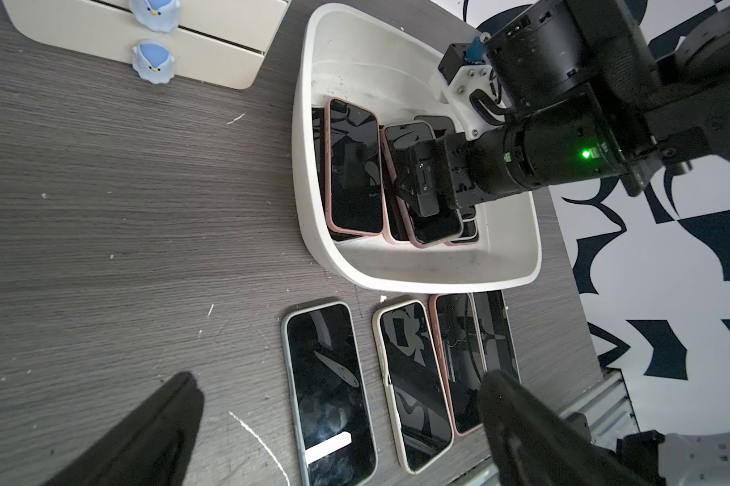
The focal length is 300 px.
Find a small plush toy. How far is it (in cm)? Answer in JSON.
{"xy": [155, 5], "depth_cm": 19.5}
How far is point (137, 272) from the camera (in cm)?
22.7
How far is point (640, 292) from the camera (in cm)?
58.3
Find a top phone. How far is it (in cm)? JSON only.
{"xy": [352, 141], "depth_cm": 34.7}
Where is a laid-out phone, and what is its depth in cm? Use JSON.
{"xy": [337, 450], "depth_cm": 26.7}
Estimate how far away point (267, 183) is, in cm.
30.2
